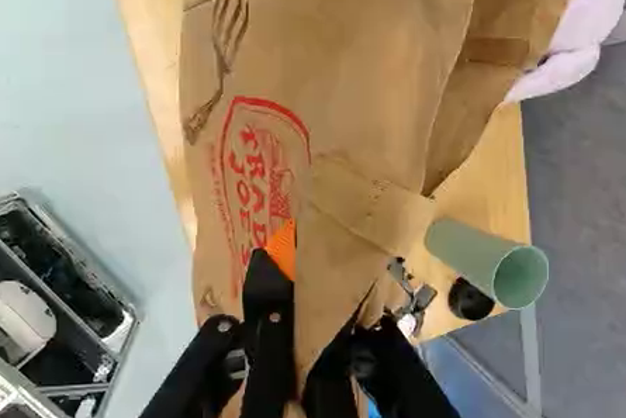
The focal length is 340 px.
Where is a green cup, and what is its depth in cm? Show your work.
Location: (504, 280)
Edges: (477, 287), (494, 235)
Size in pixels = sqrt((494 - 477)**2 + (287 - 235)**2) = 55 px
Real size ~ 7.6 cm
Depth = focal length * real size / size in pixels = 340 * 7.6 / 55 = 47.0 cm
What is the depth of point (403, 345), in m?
0.115
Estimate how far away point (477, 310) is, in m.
0.620
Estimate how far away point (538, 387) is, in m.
0.793
